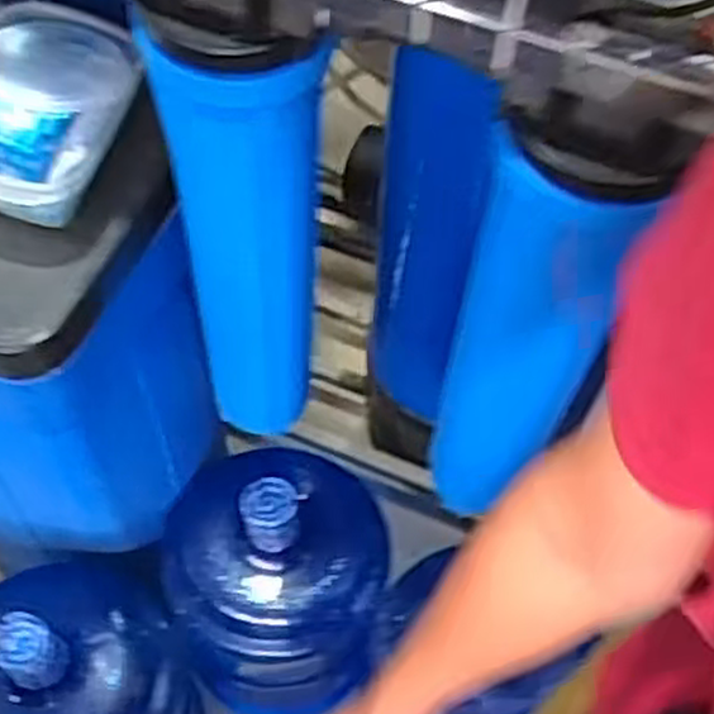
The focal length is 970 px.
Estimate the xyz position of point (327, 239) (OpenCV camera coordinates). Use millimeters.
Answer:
(-48, -185, 1569)

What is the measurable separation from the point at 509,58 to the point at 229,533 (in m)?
0.654

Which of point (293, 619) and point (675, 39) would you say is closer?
point (675, 39)

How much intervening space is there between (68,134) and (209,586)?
0.532m

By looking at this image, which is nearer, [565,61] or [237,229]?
[565,61]

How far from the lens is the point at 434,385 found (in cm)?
119.7

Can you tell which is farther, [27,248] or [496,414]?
[496,414]

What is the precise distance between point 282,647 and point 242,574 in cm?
8.8

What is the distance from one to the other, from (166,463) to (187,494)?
0.074 m

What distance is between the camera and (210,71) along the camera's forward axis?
581 millimetres

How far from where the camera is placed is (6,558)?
1168 millimetres

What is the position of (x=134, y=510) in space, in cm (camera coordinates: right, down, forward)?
(-23.0, 16.0, 99.5)

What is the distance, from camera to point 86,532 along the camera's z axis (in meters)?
1.011

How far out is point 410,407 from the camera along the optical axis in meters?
1.236

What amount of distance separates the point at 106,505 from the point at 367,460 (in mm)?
514

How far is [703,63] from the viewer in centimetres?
49.6

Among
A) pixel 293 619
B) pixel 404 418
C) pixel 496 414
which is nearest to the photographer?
pixel 496 414

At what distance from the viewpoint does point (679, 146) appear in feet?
1.729

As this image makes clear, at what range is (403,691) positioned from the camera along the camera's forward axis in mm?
552

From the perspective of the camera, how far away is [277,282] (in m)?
0.916

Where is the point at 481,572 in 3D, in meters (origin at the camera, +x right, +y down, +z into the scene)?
(0.059, 0.101, 0.449)

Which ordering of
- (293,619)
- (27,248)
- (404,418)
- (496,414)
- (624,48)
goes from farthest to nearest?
(404,418), (293,619), (496,414), (27,248), (624,48)

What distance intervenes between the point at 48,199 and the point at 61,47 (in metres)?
0.122
